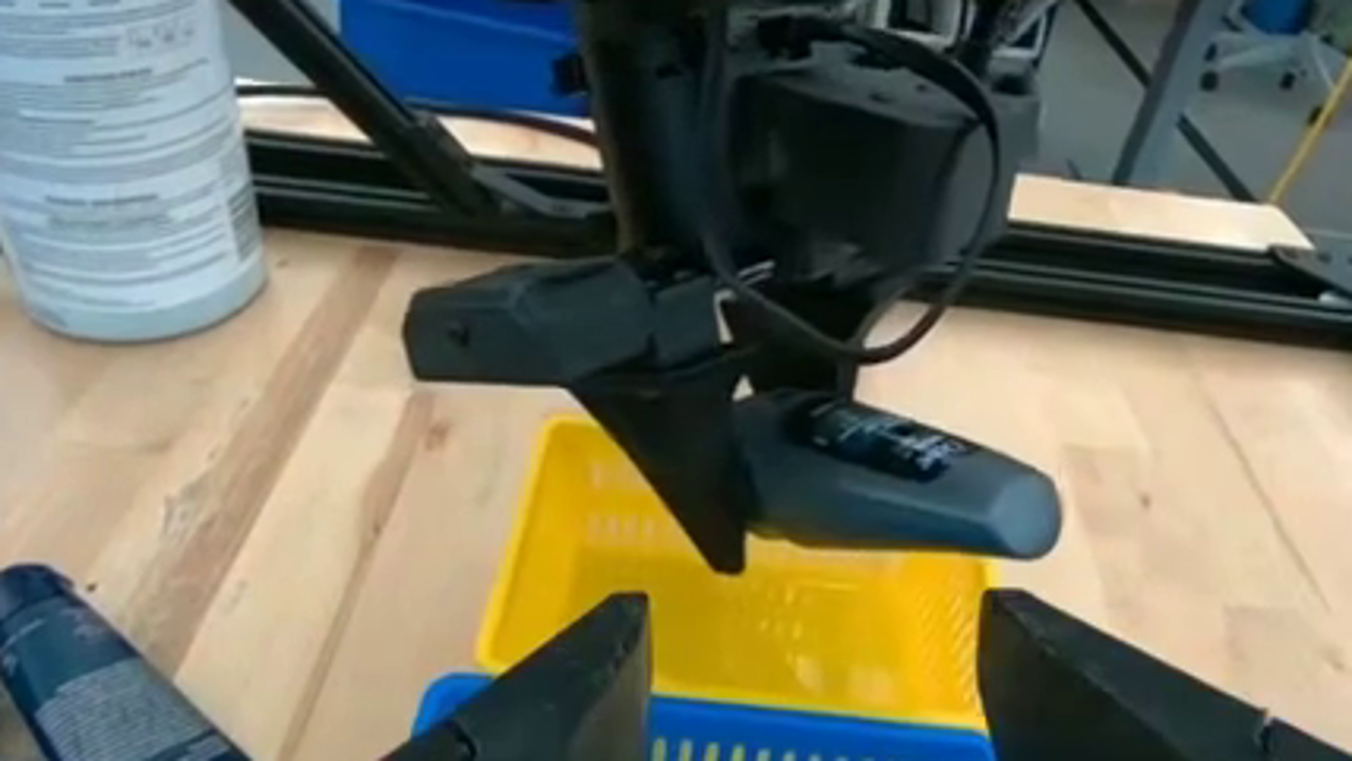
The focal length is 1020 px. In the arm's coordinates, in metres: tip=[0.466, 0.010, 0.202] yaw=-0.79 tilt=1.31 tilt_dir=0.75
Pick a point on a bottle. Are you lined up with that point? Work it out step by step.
Bottle: pixel (923, 484)
Going straight down, the gripper lands: below the picture
Gap right in the picture ~ 0.048 m
Gap up in the picture ~ 0.120 m
Picture right, in the arm's axes = (cos(yaw), sin(yaw)) = (cos(-0.79), sin(-0.79)) = (0.704, -0.710)
Picture up, in the arm's axes = (-sin(yaw), cos(yaw)) = (0.710, 0.704)
Move = gap right * picture right + gap up * picture up = 0.048 * (0.704, -0.710) + 0.120 * (0.710, 0.704) = (0.119, 0.050) m
Goal = tip + move = (0.466, 0.010) + (0.119, 0.050) = (0.585, 0.060) m
Distance to move = sqrt(0.119**2 + 0.050**2) = 0.129 m
Lined up (within 0.02 m)? 0.129 >= 0.02, so no
